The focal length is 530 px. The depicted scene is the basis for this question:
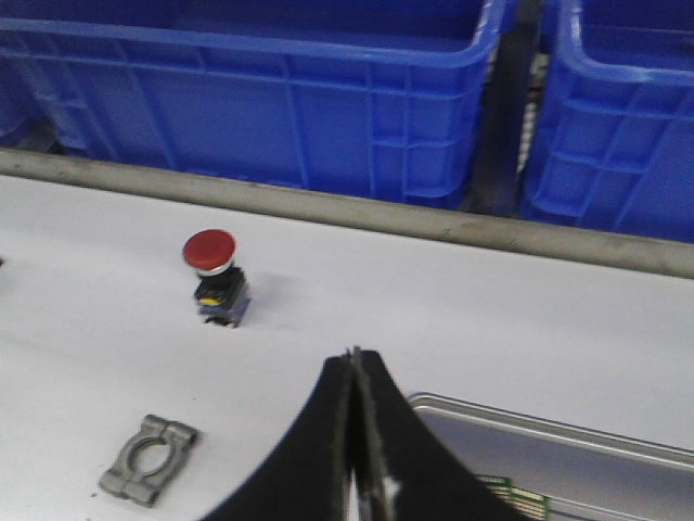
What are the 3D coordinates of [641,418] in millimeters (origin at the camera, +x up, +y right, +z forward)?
(-115, 201, 363)

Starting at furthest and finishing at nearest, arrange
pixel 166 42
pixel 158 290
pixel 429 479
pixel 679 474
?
pixel 158 290 → pixel 166 42 → pixel 679 474 → pixel 429 479

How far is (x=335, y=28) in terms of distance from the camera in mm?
664

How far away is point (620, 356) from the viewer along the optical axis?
1.307 feet

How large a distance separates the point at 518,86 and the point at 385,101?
0.758ft

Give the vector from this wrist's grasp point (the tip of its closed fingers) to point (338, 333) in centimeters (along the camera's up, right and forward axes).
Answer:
(-3.6, -0.7, 30.8)

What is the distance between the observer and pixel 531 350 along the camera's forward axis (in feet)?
1.33

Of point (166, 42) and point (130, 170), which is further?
point (130, 170)

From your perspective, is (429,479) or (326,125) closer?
(429,479)

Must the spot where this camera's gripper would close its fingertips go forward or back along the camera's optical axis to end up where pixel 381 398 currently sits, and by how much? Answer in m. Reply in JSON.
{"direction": "back", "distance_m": 0.025}

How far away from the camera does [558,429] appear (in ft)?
1.16

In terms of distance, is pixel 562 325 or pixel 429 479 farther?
pixel 562 325

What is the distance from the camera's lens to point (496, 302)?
43.9 centimetres

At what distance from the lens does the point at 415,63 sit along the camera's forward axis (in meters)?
0.36

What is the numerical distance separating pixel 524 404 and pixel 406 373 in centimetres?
8.4

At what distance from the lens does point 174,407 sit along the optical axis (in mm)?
386

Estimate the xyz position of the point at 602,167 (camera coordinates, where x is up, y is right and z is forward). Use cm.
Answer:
(5.9, 18.9, 39.4)

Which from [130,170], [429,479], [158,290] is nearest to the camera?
[429,479]

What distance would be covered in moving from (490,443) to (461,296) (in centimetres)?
12.7

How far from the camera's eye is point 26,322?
44.9 centimetres

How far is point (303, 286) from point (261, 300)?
0.122ft

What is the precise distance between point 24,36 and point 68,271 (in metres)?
0.20

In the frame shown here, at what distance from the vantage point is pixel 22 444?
37.1 cm

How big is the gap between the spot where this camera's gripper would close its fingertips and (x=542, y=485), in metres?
0.27

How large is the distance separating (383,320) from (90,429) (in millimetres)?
227

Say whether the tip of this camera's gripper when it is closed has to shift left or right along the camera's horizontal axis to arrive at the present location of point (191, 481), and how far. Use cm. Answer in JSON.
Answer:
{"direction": "left", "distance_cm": 10.2}

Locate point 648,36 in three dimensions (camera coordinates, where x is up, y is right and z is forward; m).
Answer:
(0.242, 0.349, 0.615)
